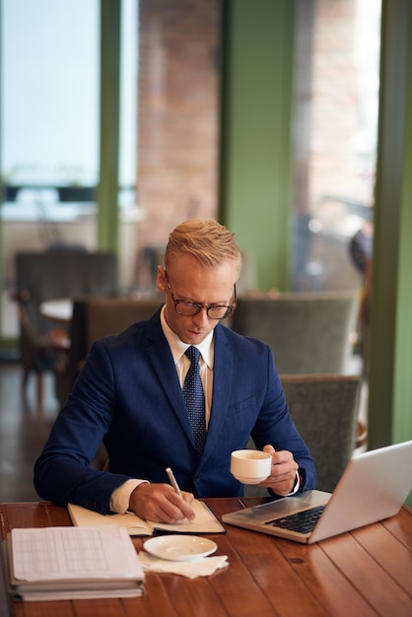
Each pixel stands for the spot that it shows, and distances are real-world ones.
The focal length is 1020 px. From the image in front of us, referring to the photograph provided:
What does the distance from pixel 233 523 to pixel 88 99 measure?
279 inches

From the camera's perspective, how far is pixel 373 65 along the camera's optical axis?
7.52 metres

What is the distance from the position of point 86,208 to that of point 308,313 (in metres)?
4.32

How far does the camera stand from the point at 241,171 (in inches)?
297

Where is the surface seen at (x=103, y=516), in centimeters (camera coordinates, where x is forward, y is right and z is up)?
(222, -22, -46)

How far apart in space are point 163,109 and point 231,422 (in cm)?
671

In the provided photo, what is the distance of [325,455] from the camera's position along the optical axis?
3.16 metres

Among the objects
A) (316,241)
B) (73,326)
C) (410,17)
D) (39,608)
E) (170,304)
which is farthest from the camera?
(316,241)

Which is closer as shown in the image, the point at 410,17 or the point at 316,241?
the point at 410,17

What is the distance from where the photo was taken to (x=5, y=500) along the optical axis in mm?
4855

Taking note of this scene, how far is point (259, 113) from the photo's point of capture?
7539mm

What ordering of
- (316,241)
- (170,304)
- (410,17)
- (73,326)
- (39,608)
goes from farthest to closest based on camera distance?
1. (316,241)
2. (73,326)
3. (410,17)
4. (170,304)
5. (39,608)

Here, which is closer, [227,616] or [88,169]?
[227,616]

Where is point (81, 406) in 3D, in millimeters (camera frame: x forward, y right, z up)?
(2426, -298, -234)

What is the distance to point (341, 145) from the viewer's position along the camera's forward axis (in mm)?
8000

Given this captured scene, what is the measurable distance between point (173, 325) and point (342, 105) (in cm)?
579

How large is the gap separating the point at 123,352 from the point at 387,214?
168cm

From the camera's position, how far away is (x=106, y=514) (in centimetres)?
223

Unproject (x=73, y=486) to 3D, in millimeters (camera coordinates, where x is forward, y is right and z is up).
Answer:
(2281, -298, -399)

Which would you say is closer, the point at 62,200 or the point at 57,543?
the point at 57,543

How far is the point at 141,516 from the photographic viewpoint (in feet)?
7.18

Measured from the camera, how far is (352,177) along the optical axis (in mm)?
7934

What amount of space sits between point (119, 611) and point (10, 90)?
7.53m
